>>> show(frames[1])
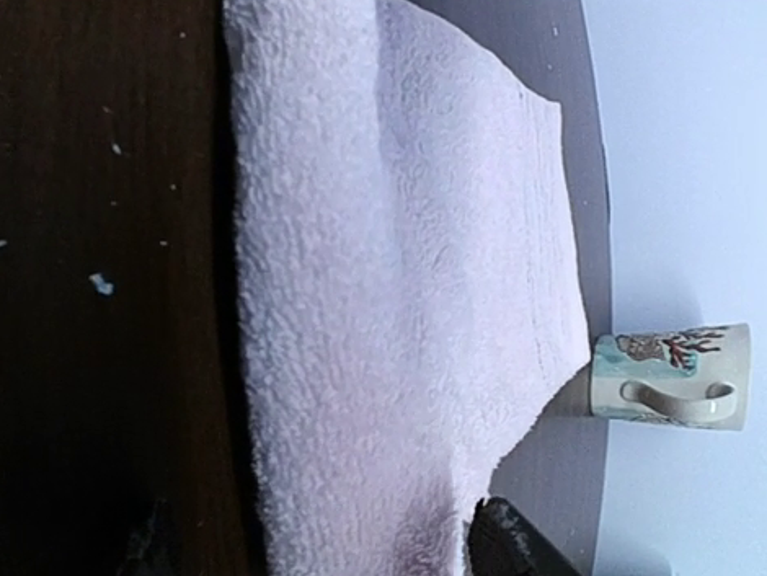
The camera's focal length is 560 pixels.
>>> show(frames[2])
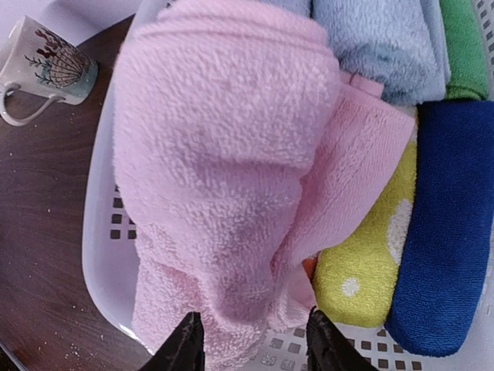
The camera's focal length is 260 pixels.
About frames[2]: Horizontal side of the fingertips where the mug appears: left
